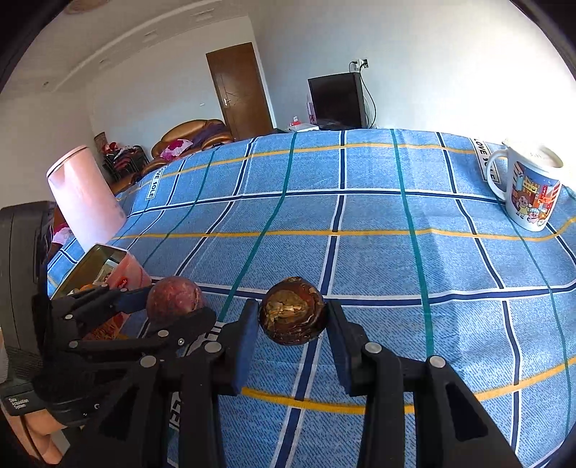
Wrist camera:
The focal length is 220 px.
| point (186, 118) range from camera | 321.9cm |
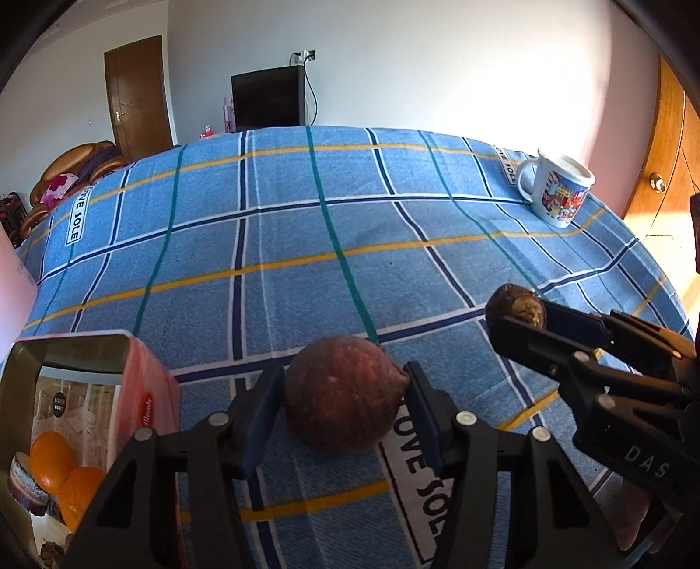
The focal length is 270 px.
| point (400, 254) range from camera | 20.8cm |
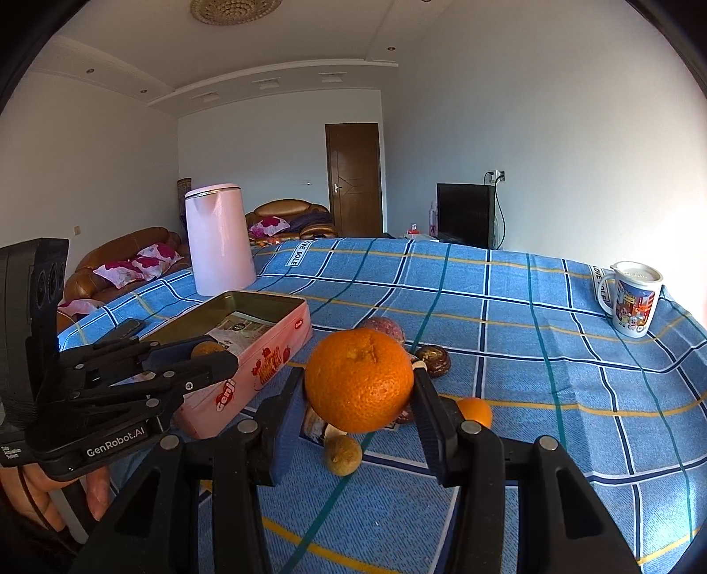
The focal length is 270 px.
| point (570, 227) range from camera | 99.3cm |
